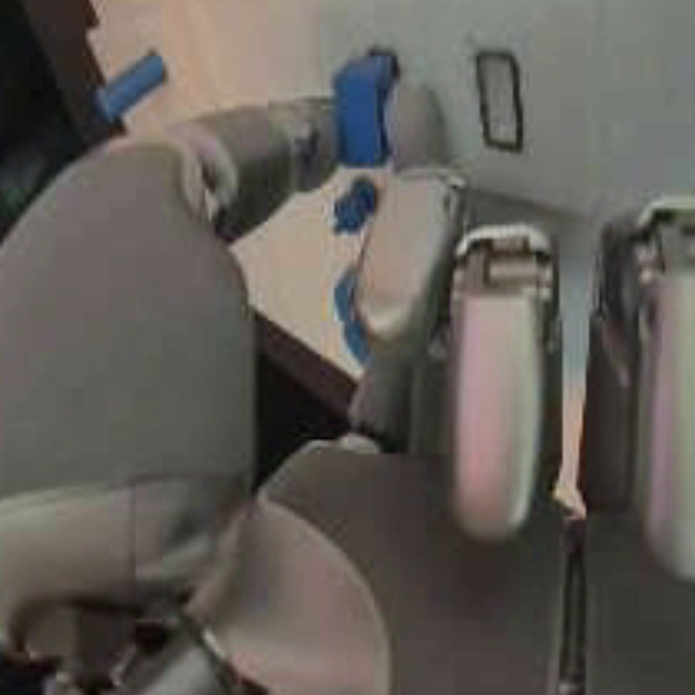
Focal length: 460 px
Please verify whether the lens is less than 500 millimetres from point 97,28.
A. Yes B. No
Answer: A
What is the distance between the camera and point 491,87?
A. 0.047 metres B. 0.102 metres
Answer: B
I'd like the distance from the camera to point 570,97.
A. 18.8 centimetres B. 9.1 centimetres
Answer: B
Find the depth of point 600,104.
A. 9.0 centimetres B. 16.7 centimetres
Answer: A
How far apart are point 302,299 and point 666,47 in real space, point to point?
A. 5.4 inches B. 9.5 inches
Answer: B
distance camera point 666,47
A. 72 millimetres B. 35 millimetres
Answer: A
